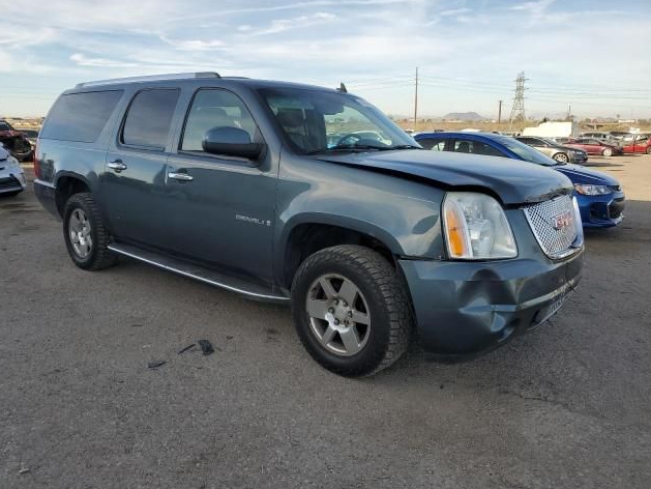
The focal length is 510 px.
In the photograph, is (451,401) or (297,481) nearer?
(297,481)

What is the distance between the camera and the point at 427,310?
2660mm

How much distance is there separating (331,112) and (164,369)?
2.22 meters

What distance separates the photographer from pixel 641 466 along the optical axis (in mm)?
2334

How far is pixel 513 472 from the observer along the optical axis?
230 cm

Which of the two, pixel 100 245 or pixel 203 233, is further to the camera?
pixel 100 245

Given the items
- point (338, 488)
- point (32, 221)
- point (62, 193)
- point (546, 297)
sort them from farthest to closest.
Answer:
point (32, 221) → point (62, 193) → point (546, 297) → point (338, 488)

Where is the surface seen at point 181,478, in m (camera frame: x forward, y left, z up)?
(2.23, 0.63, -1.02)

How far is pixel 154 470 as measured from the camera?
2265 millimetres

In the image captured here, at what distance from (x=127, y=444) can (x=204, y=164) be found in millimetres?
1950

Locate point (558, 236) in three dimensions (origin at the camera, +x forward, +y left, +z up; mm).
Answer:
(3019, -1378, 46)

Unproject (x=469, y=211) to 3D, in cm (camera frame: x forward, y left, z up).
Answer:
(265, -75, 17)

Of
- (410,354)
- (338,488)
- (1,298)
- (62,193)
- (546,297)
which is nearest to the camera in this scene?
(338,488)

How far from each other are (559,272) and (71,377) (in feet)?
9.54

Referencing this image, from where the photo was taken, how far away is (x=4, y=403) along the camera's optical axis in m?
2.75

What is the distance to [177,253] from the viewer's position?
13.3 ft

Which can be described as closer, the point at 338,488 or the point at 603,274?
the point at 338,488

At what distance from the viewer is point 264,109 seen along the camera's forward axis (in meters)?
3.44

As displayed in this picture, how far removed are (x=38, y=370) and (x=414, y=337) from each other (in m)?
2.43

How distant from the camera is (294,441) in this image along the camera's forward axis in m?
2.50

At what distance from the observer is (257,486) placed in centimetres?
219

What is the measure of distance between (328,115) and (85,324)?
243cm

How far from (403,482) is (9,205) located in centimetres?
953
